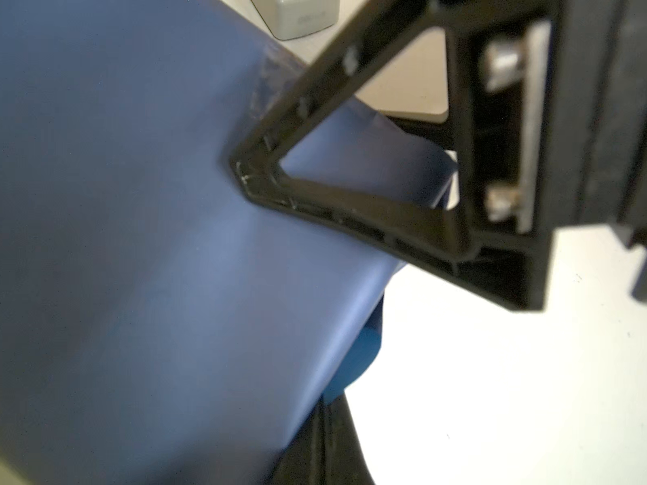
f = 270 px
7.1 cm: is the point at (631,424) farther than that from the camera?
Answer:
Yes.
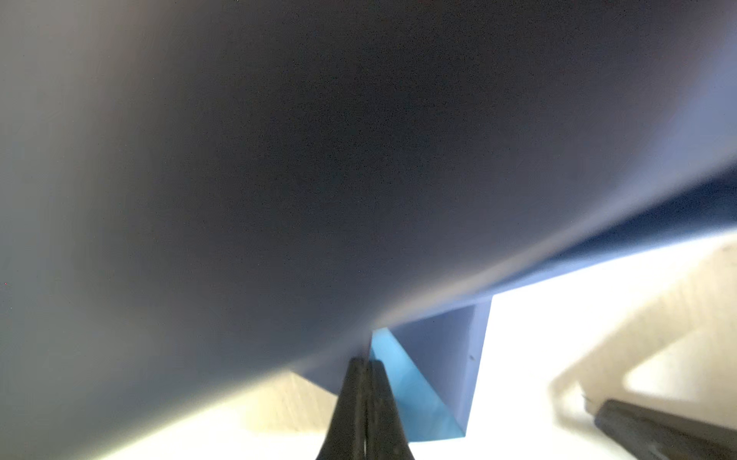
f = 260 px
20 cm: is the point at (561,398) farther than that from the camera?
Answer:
No.
